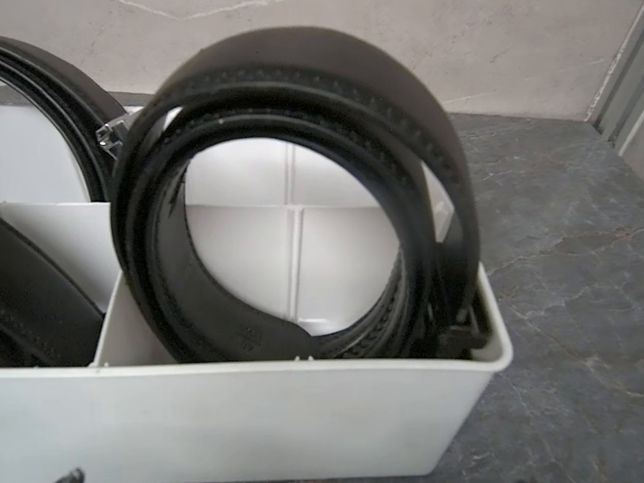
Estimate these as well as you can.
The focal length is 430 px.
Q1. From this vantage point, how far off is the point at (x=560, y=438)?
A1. 200 mm

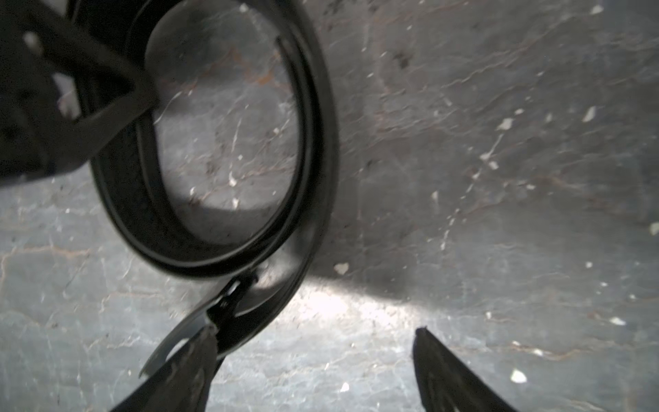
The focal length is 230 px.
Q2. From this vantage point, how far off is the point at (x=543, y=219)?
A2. 122 mm

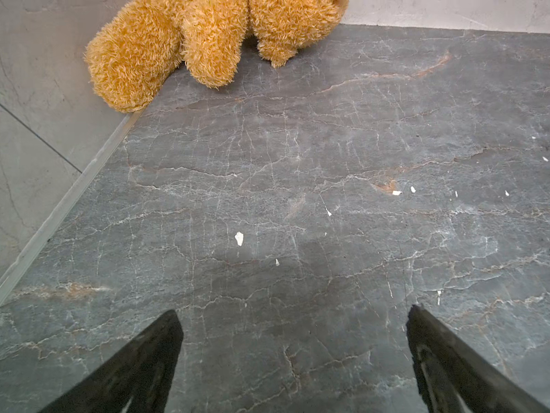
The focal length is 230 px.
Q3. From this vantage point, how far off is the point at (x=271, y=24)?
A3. 236 mm

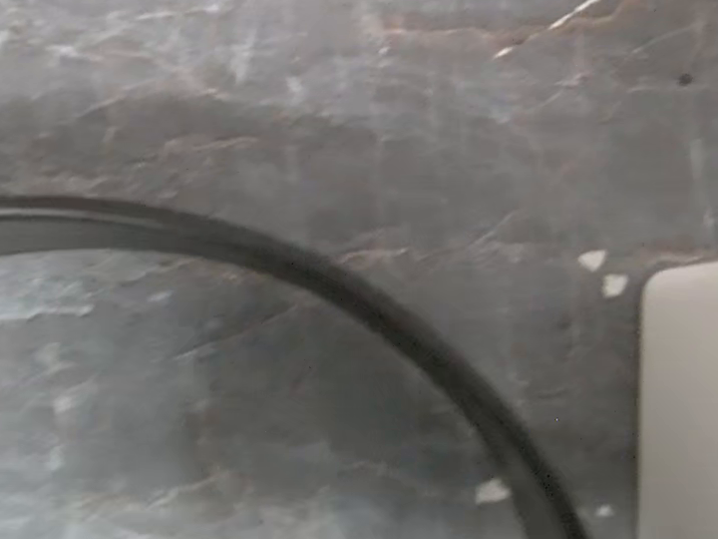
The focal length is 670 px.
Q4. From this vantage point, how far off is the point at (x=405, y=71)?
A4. 153 mm

